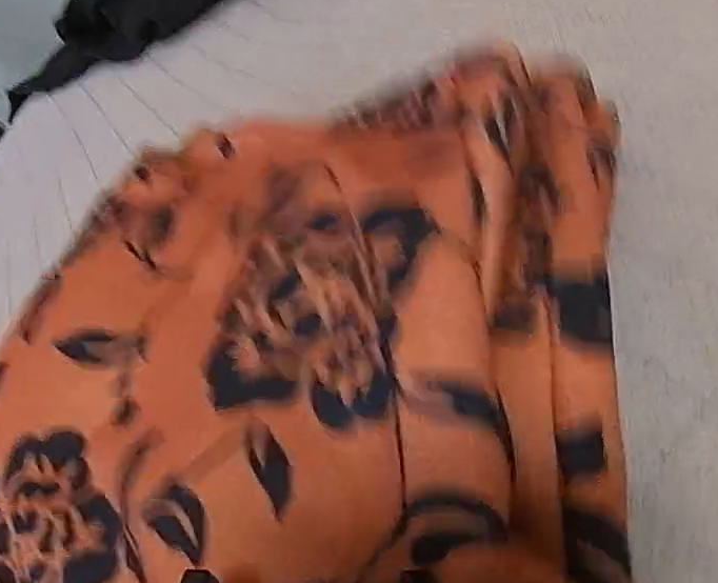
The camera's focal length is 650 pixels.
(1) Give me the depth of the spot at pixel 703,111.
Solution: Approximately 247 millimetres.
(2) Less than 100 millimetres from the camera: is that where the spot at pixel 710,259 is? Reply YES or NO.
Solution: NO.
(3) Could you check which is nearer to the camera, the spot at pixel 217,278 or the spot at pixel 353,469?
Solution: The spot at pixel 353,469.
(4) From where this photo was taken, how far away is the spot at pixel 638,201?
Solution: Approximately 233 millimetres.
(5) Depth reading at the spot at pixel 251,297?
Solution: Approximately 169 millimetres.
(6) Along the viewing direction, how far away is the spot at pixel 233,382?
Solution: Approximately 152 millimetres.
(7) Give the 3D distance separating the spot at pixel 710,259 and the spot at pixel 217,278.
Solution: Approximately 164 millimetres.
